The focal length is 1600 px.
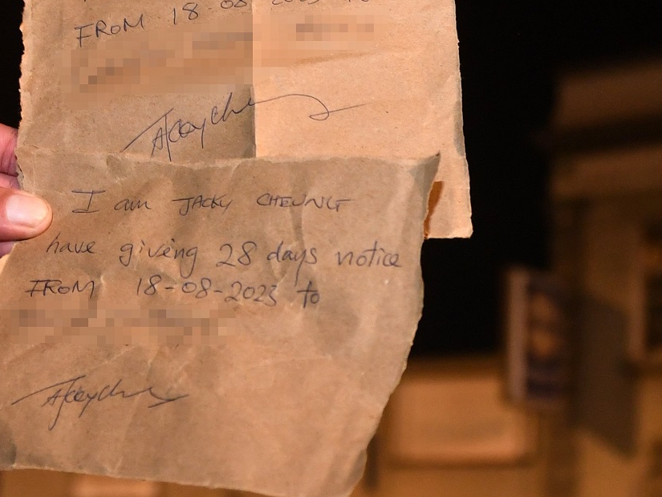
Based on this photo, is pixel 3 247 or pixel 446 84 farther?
pixel 3 247

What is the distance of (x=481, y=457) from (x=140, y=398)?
21573 millimetres

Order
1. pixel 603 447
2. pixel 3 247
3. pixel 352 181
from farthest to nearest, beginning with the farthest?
pixel 603 447
pixel 3 247
pixel 352 181

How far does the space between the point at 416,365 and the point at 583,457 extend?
314 centimetres

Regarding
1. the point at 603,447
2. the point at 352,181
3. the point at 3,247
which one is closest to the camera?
the point at 352,181

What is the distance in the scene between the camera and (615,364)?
22.0 metres

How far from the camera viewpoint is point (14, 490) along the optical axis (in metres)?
28.6

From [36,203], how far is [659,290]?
20.6 metres

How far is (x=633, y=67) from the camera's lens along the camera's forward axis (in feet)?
74.2

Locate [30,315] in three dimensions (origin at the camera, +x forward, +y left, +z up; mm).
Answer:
(2000, 356, -82)

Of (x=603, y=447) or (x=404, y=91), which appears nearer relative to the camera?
(x=404, y=91)

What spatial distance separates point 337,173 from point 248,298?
0.57 ft

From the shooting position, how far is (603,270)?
22335mm

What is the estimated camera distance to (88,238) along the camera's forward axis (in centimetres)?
200

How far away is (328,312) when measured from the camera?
5.94ft

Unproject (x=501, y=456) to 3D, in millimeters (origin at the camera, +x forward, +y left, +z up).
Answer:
(22931, -2430, -2992)

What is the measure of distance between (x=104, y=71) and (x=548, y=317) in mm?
20138

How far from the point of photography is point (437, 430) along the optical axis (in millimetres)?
23553

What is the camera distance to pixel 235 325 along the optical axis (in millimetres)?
1865

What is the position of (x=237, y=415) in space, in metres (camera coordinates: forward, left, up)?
(1.83, 0.10, -0.19)

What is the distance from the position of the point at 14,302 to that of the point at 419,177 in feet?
1.78

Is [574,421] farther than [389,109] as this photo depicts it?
Yes

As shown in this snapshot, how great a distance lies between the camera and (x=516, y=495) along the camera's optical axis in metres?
22.7
